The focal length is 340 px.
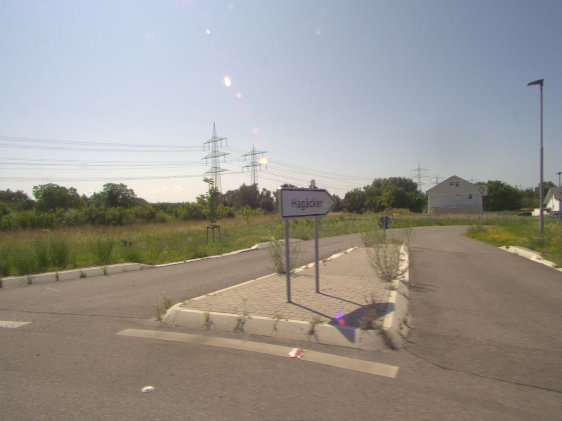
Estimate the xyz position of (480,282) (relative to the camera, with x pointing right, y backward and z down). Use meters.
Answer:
(4.29, -7.19, 1.49)

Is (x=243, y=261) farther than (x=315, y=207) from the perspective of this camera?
Yes

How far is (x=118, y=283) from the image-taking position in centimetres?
759

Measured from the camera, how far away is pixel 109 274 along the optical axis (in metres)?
8.71

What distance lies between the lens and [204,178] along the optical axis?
20.0 metres

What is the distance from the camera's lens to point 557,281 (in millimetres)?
7225

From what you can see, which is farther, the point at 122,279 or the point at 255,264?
the point at 255,264

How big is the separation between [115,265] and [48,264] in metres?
1.59

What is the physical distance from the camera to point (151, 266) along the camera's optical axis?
1003 centimetres

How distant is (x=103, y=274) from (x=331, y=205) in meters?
6.17

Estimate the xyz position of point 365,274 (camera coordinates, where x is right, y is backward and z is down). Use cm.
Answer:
(202, -817, 148)

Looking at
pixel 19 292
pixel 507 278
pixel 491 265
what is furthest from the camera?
pixel 491 265

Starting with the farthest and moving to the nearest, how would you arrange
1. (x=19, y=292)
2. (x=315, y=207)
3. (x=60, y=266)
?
1. (x=60, y=266)
2. (x=19, y=292)
3. (x=315, y=207)

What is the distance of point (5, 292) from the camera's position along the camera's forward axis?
6.85m

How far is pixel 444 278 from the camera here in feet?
25.4

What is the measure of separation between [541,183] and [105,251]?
16.4 meters

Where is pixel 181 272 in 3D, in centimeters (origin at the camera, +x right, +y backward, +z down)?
(-252, -883, 152)

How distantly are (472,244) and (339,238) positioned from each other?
6.99 meters

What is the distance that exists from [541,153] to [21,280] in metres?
17.9

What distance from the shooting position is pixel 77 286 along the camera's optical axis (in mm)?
7318

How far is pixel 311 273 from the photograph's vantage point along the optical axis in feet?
27.7

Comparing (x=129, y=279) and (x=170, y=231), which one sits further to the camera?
(x=170, y=231)

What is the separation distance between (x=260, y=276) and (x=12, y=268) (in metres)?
6.02
